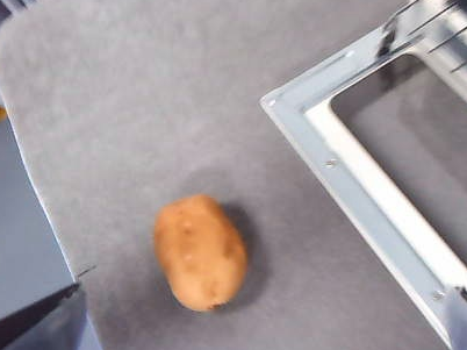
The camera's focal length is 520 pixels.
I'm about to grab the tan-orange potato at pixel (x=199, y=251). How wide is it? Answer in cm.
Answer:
Something like 6.4 cm.
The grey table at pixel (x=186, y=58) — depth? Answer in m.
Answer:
Estimated at 0.524 m.
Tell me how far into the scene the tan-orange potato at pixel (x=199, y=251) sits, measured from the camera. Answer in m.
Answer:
0.375 m.
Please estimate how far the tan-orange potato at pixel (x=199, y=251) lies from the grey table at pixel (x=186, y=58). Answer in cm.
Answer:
Looks like 23.5 cm.
